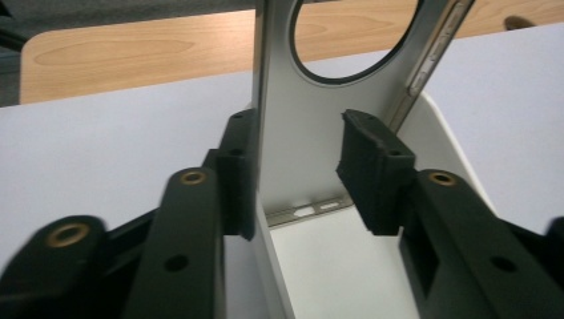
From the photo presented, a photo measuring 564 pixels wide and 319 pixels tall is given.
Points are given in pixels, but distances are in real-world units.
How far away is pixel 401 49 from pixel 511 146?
0.207 metres

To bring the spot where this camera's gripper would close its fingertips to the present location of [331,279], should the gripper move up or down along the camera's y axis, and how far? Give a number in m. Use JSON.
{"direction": "down", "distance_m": 0.082}

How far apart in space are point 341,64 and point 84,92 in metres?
0.228

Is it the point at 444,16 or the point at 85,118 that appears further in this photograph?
the point at 85,118

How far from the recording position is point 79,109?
0.216 m

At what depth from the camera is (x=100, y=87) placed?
0.250m

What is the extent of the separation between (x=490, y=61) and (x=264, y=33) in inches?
12.22

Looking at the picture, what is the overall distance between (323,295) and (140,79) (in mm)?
234

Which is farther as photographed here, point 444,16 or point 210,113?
point 210,113

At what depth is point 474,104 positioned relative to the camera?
27.1 cm

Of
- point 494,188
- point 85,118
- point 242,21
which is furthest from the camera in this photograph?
point 242,21

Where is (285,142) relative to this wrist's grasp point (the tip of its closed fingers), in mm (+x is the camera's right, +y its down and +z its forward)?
(-3, -4, 36)

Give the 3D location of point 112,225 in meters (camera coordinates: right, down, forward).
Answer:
(-0.109, 0.042, 0.184)

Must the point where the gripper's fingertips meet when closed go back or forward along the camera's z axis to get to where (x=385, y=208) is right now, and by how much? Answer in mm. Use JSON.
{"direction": "back", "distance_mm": 18}

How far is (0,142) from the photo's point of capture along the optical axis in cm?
19.7

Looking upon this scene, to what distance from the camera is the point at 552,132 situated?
0.270m

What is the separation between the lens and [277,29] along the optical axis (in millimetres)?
95

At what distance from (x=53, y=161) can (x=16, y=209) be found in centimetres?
3.6

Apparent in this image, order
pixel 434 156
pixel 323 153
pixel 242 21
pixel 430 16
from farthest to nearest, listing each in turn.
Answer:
pixel 242 21, pixel 323 153, pixel 434 156, pixel 430 16

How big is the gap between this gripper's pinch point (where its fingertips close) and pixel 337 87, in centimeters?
3.9

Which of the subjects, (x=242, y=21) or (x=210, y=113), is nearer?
(x=210, y=113)

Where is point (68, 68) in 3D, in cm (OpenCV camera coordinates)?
(-18.9, -8.1, 25.3)

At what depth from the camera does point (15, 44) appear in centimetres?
90.1

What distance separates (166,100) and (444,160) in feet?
0.648

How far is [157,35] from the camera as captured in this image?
281mm

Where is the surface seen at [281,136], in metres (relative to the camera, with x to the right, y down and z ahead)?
(0.000, -0.011, 0.138)

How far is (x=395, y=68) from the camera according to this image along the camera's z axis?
0.423 feet
